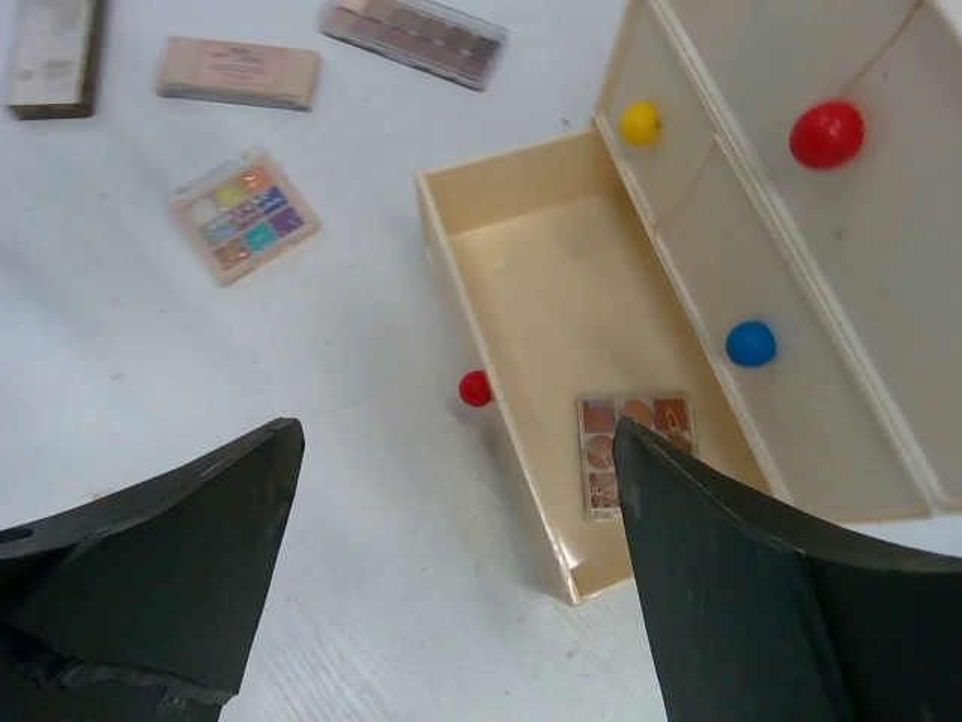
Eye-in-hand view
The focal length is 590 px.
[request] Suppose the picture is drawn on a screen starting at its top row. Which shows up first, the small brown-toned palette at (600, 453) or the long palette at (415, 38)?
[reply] The long palette.
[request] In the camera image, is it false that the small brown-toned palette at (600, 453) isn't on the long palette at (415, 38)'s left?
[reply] No.
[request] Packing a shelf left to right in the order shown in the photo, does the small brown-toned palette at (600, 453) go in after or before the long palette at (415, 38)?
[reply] After.
